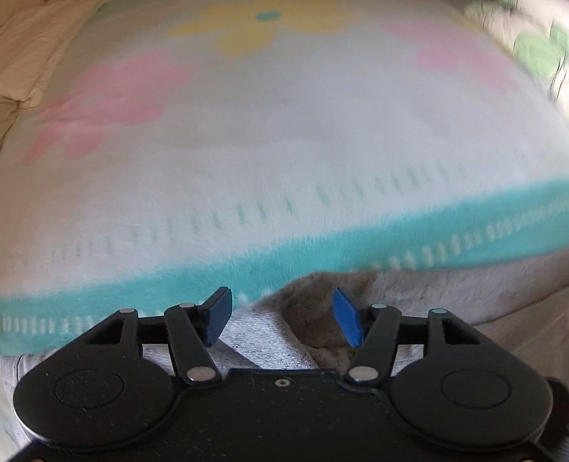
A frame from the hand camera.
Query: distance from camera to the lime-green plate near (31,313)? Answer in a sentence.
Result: I can't answer that: there isn't a lime-green plate in the photo.
Query: Tell me the distance from the viewpoint to the pastel flowered blanket near (280,154). Answer in a sentence.
Result: From the lens, the pastel flowered blanket near (280,154) is about 256 mm away.
Query: Using depth, how far is the spot at (185,81) from the spot at (293,169)? Answer in a sentence.
Result: The actual distance between the spot at (185,81) and the spot at (293,169) is close to 208 mm.
